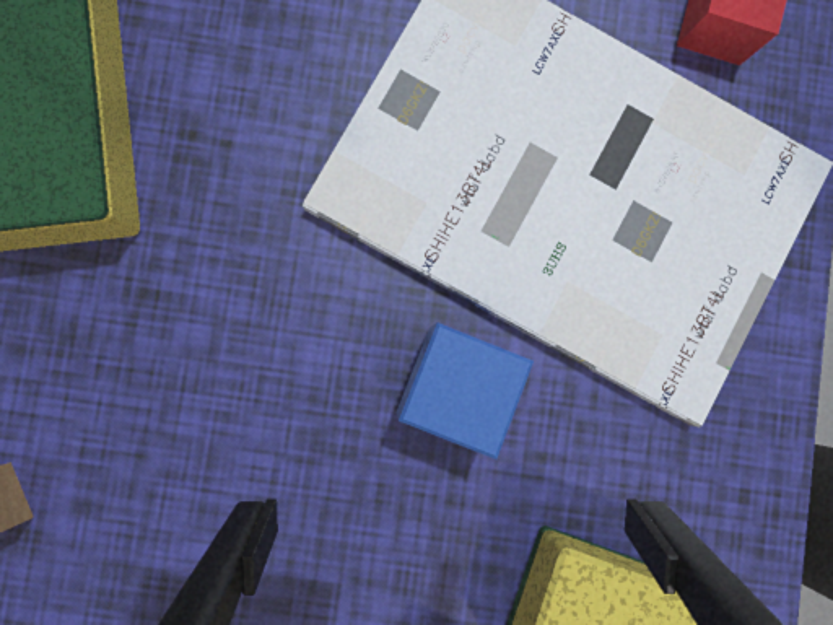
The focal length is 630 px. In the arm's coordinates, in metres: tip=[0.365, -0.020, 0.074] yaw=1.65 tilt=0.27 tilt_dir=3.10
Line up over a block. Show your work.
Block: at (464, 389)
Where the gripper would land: (415, 433)
Error right in the picture ≈ 0.016 m
Error up in the picture ≈ 0.020 m
Picture right, in the arm's axes = (cos(yaw), sin(yaw)) = (cos(1.65), sin(1.65)) = (-0.079, 0.997)
Picture up, in the arm's axes = (-sin(yaw), cos(yaw)) = (-0.997, -0.079)
Move = error right · picture right + error up · picture up = 0.016 · (-0.079, 0.997) + 0.020 · (-0.997, -0.079) = (-0.021, 0.014) m
Goal = tip + move = (0.365, -0.020) + (-0.021, 0.014) = (0.344, -0.006) m
Distance to move = √((-0.021)² + 0.014²) = 0.025 m
Lined up before moving (within 0.02 m)? 0.025 ≥ 0.02, so no
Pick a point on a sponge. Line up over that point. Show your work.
Sponge: at (64, 126)
Where the gripper would land: (415, 433)
Error right in the picture ≈ -0.132 m
Error up in the picture ≈ 0.116 m
Picture right, in the arm's axes = (cos(yaw), sin(yaw)) = (cos(1.65), sin(1.65)) = (-0.079, 0.997)
Picture up, in the arm's axes = (-sin(yaw), cos(yaw)) = (-0.997, -0.079)
Move = error right · picture right + error up · picture up = -0.132 · (-0.079, 0.997) + 0.116 · (-0.997, -0.079) = (-0.105, -0.141) m
Goal = tip + move = (0.365, -0.020) + (-0.105, -0.141) = (0.260, -0.161) m
Distance to move = √((-0.105)² + (-0.141)²) = 0.176 m
Lined up before moving (within 0.02 m)? 0.176 ≥ 0.02, so no
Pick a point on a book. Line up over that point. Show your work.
Book: at (573, 192)
Where the gripper would land: (415, 433)
Error right in the picture ≈ 0.066 m
Error up in the picture ≈ 0.103 m
Picture right, in the arm's axes = (cos(yaw), sin(yaw)) = (cos(1.65), sin(1.65)) = (-0.079, 0.997)
Picture up, in the arm's axes = (-sin(yaw), cos(yaw)) = (-0.997, -0.079)
Move = error right · picture right + error up · picture up = 0.066 · (-0.079, 0.997) + 0.103 · (-0.997, -0.079) = (-0.108, 0.058) m
Goal = tip + move = (0.365, -0.020) + (-0.108, 0.058) = (0.257, 0.038) m
Distance to move = √((-0.108)² + 0.058²) = 0.123 m
Lined up before moving (within 0.02 m)? 0.123 ≥ 0.02, so no
